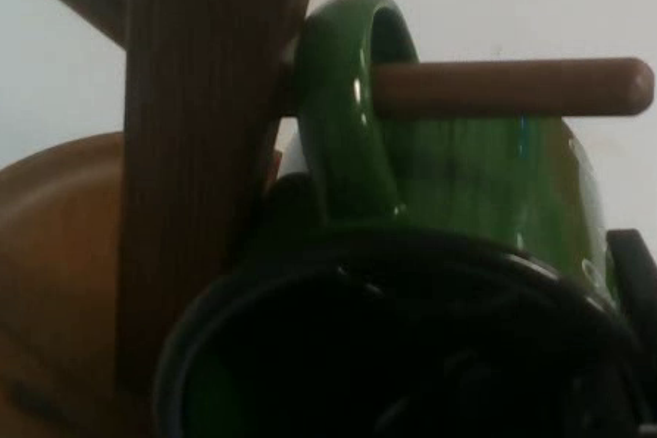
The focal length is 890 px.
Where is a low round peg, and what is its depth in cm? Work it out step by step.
Position in the image: (519, 87)
Edges: (374, 89), (654, 87)
Span in the image = sqrt((654 - 374)^2 + (89 - 87)^2) = 280 px
Real span: about 4.5 cm
Distance from the camera = focal length * real span / span in the image = 890 * 4.5 / 280 = 14.3 cm
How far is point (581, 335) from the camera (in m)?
0.135
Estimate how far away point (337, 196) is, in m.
0.139
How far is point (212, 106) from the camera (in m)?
0.147
